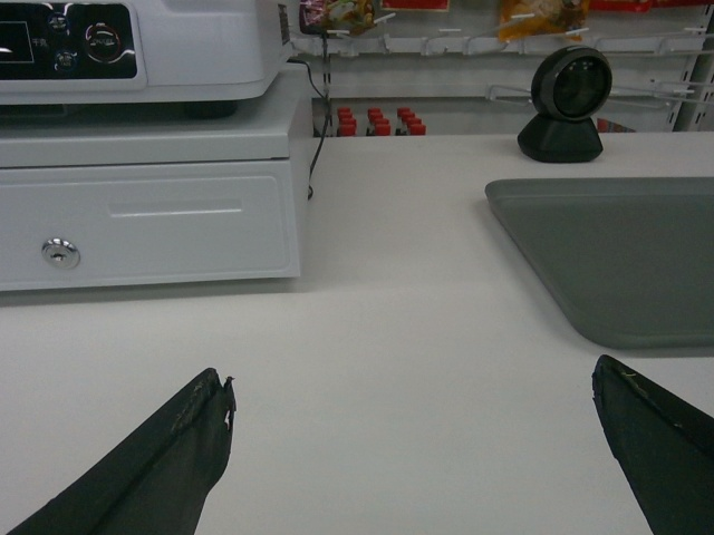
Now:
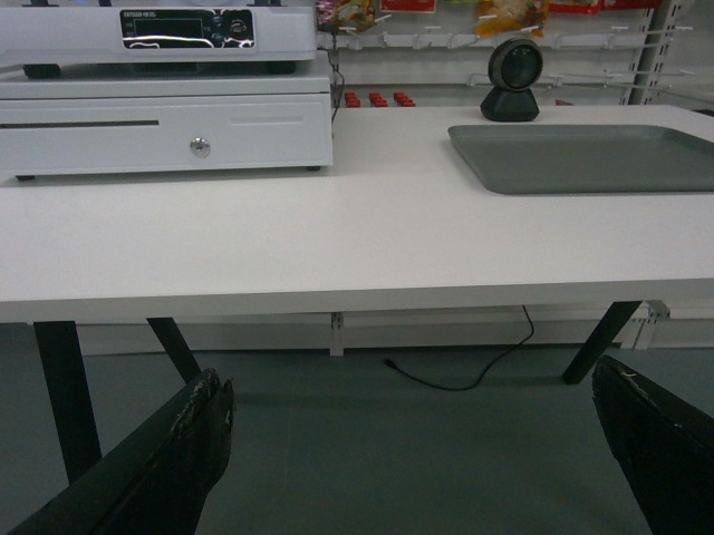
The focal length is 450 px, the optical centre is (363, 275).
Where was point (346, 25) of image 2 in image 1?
[338, 27]
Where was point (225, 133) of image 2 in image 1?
[103, 230]
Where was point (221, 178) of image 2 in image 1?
[108, 300]
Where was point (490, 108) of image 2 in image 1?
[534, 144]
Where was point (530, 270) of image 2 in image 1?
out of view
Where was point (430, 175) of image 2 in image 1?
[468, 287]
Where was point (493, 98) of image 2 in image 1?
[538, 130]
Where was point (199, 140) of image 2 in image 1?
[58, 243]
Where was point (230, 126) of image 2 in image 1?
[110, 219]
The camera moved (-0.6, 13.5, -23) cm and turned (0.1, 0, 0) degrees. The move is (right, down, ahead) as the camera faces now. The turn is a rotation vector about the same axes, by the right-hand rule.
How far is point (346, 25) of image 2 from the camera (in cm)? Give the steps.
Same point in image 1: (338, 27)
Lens distortion: small
Corrected for the turn = (338, 27) rotated by (-0.1, 0, 0) degrees = (338, 28)
Parallax in x = 338 - 346 = -8 px, too small to triangulate
Depth by eye ≈ 124.0 cm
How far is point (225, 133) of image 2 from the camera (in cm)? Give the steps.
Same point in image 1: (103, 230)
Lens distortion: small
Corrected for the turn = (103, 230) rotated by (-0.1, 0, 0) degrees = (103, 231)
Parallax in x = 103 - 225 = -122 px
Pixels from centre = 103 - 363 = -260 px
Depth = (focal length · move right - pixels from centre · move ahead) / parallax = (450 · (-0.6) - (-260) · (-23)) / (-122) = (-270 - 5980) / (-122) = -6250 / (-122) = 51.2 cm
